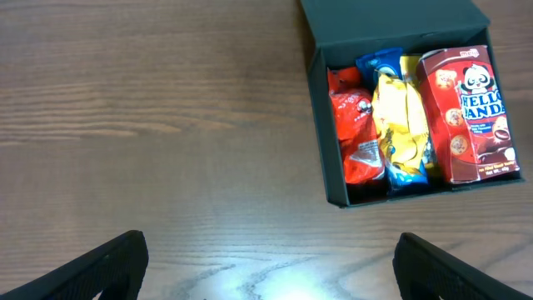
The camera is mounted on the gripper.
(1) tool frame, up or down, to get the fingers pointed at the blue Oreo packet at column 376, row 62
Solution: up
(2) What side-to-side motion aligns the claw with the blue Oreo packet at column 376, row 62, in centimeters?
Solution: 13.0 right
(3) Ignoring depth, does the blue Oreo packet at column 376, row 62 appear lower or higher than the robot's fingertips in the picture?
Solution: higher
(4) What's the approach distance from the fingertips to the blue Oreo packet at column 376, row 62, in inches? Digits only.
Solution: 10.5
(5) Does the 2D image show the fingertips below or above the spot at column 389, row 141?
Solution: below
